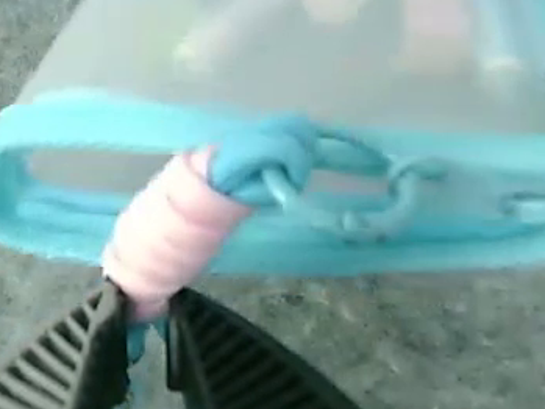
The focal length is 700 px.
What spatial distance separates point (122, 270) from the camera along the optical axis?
0.12 metres

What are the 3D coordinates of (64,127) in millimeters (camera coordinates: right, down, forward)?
(-41, -15, 135)

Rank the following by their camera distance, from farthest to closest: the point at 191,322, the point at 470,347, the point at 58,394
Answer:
1. the point at 470,347
2. the point at 191,322
3. the point at 58,394

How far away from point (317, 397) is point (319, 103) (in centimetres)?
12.4

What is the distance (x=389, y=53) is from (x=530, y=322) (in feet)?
0.29

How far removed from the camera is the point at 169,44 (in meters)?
0.22

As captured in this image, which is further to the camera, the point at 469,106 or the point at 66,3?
the point at 66,3

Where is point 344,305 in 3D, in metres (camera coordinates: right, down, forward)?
(0.021, 0.029, 0.209)

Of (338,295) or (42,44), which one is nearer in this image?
(338,295)

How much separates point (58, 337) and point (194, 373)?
2.2cm

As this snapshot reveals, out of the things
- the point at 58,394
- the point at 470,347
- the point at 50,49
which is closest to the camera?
the point at 58,394

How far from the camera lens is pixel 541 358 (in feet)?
0.66

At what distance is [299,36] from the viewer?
22.3 cm

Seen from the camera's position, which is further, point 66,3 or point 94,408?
point 66,3

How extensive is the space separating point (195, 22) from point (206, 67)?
0.02m

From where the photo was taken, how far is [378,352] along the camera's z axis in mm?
204

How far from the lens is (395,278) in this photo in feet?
0.69

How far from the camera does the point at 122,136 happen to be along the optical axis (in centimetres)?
13.3

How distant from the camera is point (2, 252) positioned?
220mm

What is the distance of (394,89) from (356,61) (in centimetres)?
1.5

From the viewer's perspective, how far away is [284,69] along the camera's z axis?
0.21 meters

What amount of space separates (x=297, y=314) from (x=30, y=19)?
14.9 cm

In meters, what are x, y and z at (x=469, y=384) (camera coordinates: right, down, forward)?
(0.053, 0.049, 0.200)
